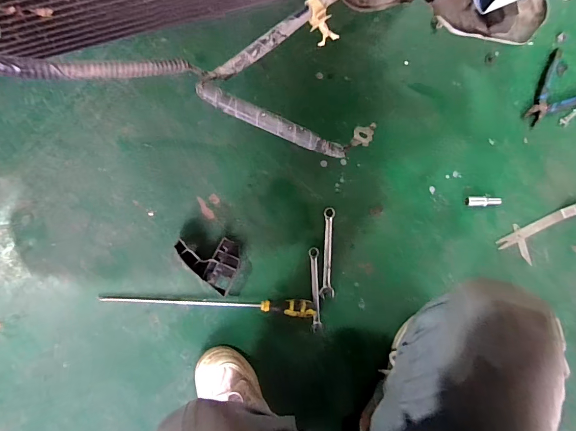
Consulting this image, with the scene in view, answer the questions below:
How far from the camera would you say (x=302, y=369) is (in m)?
0.68

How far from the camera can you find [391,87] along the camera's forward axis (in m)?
0.79

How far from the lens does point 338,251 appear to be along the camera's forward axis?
2.330ft

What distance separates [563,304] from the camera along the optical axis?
0.77 metres

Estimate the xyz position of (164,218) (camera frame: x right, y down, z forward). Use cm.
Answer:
(-23.4, 0.6, 67.0)

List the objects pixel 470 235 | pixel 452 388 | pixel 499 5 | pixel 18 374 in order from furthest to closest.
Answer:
pixel 470 235 > pixel 18 374 > pixel 452 388 > pixel 499 5

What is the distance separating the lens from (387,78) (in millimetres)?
794

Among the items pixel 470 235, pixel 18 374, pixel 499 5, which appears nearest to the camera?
pixel 499 5

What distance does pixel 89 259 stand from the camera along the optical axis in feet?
2.11

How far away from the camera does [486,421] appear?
32.8 cm

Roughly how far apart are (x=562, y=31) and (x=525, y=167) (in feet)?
1.18

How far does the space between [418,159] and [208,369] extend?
592 millimetres

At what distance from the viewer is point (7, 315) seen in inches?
23.99

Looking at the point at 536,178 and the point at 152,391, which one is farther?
the point at 536,178

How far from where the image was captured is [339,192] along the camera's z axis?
2.366 ft

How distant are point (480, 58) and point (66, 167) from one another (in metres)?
0.90

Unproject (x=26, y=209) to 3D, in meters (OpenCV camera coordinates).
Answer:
(-0.470, -0.010, 0.636)

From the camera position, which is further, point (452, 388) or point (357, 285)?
point (357, 285)

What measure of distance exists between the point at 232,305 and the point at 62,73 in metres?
0.56

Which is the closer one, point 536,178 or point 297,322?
point 297,322

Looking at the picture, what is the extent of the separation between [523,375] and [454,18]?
46.5 cm

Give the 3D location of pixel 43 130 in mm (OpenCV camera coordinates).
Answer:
(-451, -158, 653)

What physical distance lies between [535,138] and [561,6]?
1.137 ft
